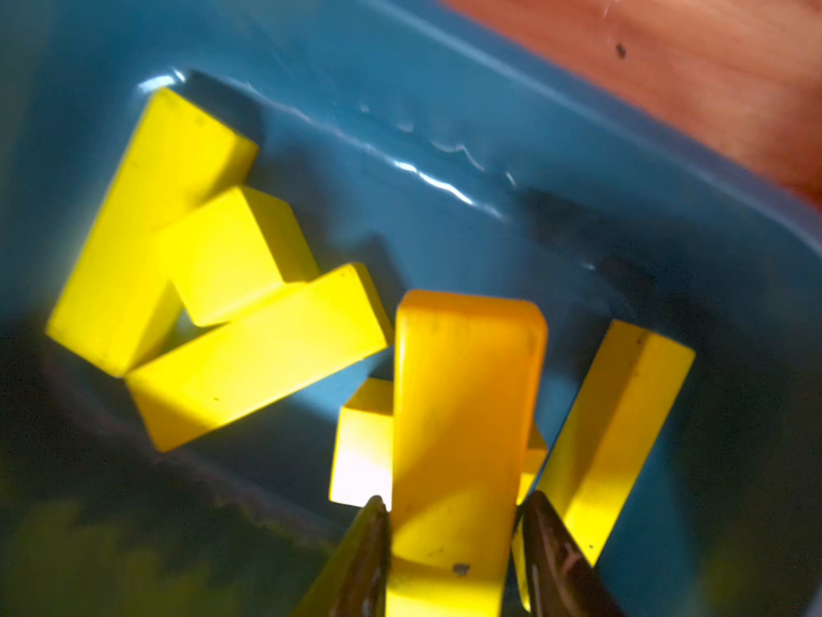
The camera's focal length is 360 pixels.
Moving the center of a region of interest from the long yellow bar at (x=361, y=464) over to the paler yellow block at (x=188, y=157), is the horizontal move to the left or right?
left
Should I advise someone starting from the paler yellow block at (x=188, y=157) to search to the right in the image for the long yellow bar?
yes
